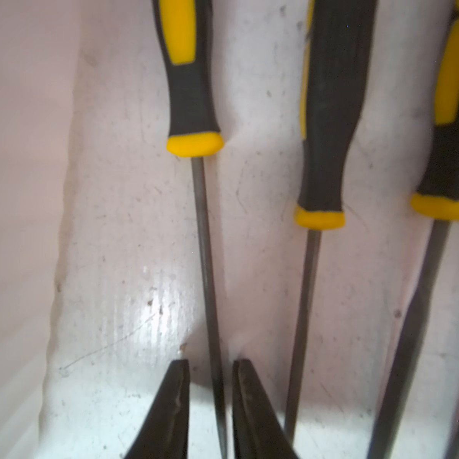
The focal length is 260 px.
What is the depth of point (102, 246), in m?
0.097
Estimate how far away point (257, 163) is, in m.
0.084
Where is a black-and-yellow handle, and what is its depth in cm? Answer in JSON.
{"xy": [339, 20], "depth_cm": 6.1}
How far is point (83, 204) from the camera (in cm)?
9.5
